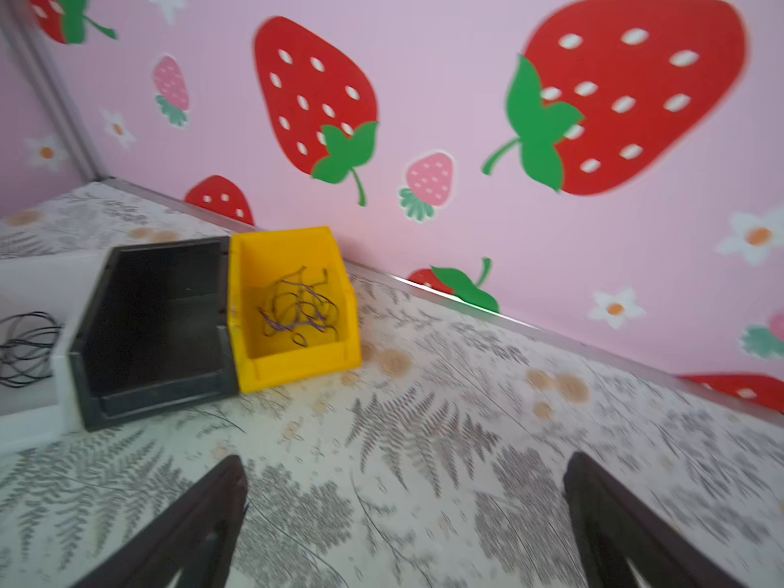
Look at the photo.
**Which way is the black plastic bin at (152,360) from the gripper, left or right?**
It's left for the black plastic bin at (152,360).

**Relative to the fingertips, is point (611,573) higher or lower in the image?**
In the image, point (611,573) appears lower than the fingertips.

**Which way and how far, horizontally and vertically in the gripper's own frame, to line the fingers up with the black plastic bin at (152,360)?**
Go 27.4 cm left and 14.2 cm down.

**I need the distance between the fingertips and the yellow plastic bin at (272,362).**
Looks like 27.1 cm.

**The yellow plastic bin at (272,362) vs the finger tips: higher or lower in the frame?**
In the frame, the yellow plastic bin at (272,362) appears higher than the finger tips.

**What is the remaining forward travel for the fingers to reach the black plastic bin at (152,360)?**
About 22.8 cm.

